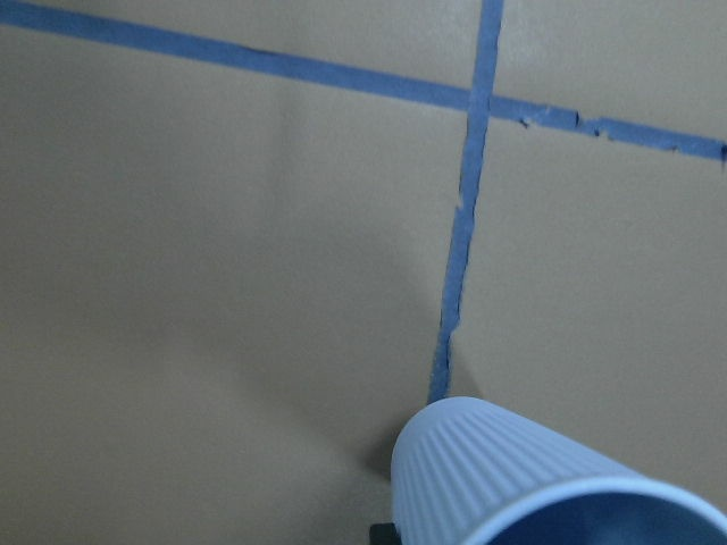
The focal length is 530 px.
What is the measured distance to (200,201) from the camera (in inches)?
8.38

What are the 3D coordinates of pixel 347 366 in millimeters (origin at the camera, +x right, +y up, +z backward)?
(-7, -39, -225)

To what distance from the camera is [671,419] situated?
25.2cm

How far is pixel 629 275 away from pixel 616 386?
0.052 metres

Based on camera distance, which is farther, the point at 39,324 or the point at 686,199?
the point at 686,199

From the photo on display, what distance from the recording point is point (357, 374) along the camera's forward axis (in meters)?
0.226

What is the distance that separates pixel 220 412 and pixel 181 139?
0.112 metres

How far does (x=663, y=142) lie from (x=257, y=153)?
0.187m

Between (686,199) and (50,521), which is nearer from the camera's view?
(50,521)

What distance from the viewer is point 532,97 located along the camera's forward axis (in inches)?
9.28

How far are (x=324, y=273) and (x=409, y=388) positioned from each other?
0.205 ft

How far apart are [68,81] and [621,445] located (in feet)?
0.936

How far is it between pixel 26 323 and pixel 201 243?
72mm

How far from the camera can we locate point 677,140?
24.9cm

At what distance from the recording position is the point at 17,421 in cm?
20.3

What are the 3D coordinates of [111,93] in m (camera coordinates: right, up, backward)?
(-0.099, 0.071, -0.206)

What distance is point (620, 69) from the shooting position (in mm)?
243

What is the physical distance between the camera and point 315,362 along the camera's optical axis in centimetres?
22.2

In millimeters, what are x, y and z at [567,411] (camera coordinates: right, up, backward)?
(93, -62, -243)

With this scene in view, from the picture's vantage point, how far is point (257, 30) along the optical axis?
0.215 meters
